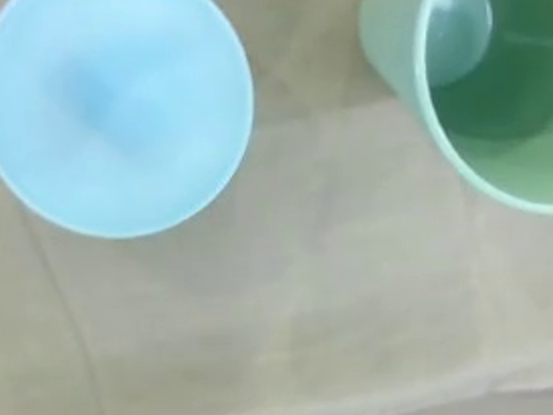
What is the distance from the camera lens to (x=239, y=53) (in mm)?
298

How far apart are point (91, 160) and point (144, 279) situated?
0.251ft

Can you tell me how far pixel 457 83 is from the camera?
320 mm

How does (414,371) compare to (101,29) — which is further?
(414,371)

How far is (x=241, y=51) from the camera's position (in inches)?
11.73

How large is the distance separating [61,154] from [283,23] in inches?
4.54

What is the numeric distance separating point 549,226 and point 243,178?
0.169 metres

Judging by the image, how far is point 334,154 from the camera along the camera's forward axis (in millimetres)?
354

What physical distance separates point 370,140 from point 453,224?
0.211 ft

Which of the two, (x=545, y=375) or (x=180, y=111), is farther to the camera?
(x=545, y=375)

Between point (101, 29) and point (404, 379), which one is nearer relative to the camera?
point (101, 29)

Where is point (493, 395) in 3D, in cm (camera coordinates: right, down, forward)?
(13.6, 11.8, 43.5)

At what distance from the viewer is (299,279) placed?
14.60 inches

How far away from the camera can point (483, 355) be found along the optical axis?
39.6cm

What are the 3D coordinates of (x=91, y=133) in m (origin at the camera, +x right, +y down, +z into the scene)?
(-0.080, -0.032, 0.308)

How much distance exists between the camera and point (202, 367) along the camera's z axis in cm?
37.3

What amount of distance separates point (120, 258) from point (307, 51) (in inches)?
5.30

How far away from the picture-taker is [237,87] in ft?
0.977

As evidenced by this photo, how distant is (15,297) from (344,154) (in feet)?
0.584

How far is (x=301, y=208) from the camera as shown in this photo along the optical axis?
1.184 ft

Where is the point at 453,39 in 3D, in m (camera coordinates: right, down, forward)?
(0.080, -0.076, 0.318)
